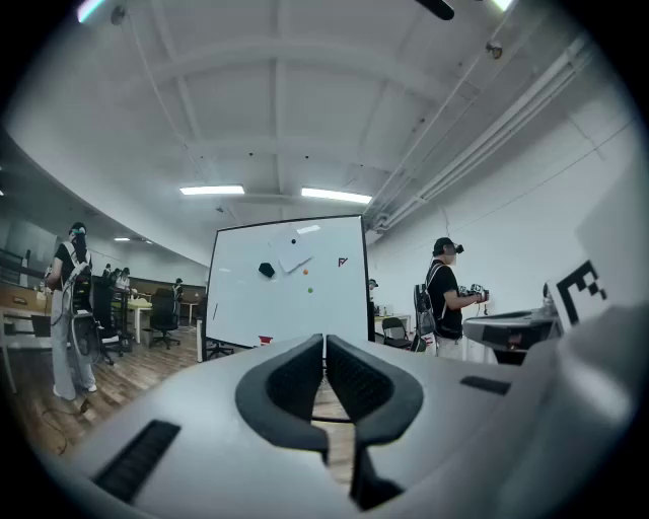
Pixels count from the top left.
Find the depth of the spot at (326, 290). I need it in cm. Close to 91.5 cm.
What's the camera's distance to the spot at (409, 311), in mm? About 3129 mm from the camera.
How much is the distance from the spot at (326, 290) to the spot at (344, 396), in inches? 33.2 in or so.
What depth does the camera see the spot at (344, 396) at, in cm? Depth: 7.9 cm.
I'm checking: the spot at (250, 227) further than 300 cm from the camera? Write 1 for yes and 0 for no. 0
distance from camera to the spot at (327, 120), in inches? Approximately 77.6 in.
